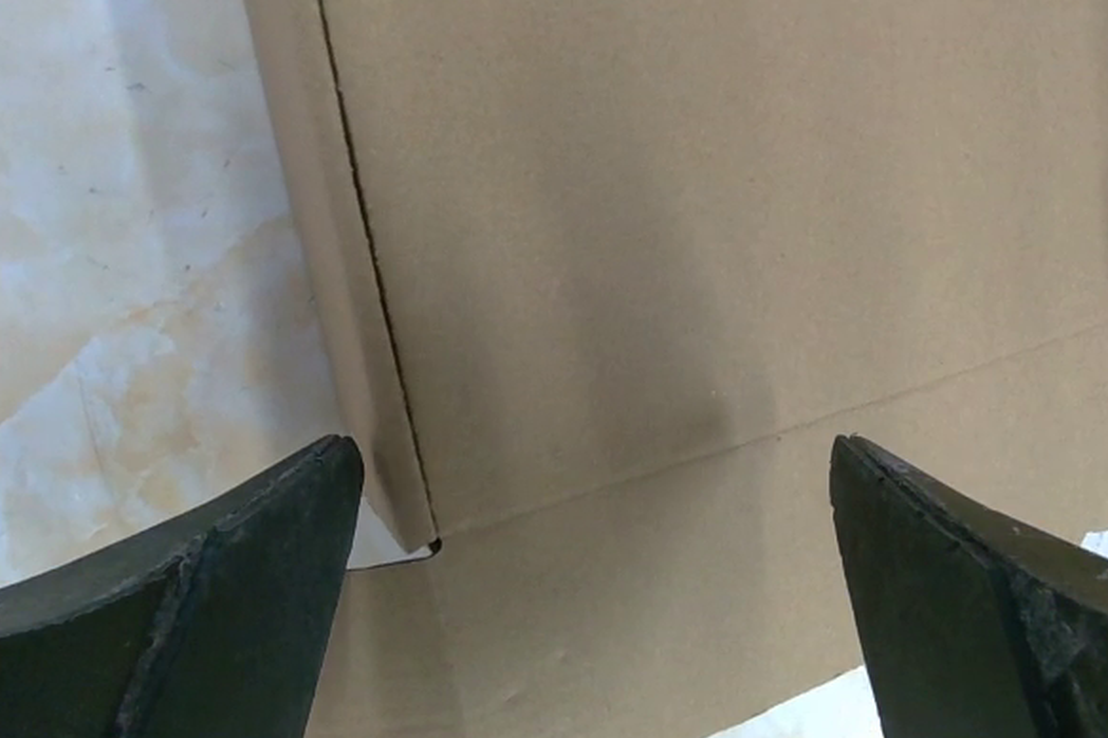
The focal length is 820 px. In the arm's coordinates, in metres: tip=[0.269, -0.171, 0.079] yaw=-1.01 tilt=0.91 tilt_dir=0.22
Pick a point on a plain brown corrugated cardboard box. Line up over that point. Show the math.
Plain brown corrugated cardboard box: pixel (765, 171)
Where the gripper would land: (584, 456)
Offset right in the image ≈ 0.038 m
Offset up in the image ≈ 0.055 m
Image right, in the arm's axes = (cos(yaw), sin(yaw)) = (cos(-1.01), sin(-1.01)) = (0.532, -0.847)
Image up, in the arm's axes = (-sin(yaw), cos(yaw)) = (0.847, 0.532)
Move = offset right × image right + offset up × image up = 0.038 × (0.532, -0.847) + 0.055 × (0.847, 0.532) = (0.067, -0.003) m
Goal = tip + move = (0.269, -0.171) + (0.067, -0.003) = (0.336, -0.174) m
Distance to move = √(0.067² + (-0.003)²) = 0.067 m
Lined up already (within 0.02 m)? 0.067 ≥ 0.02, so no
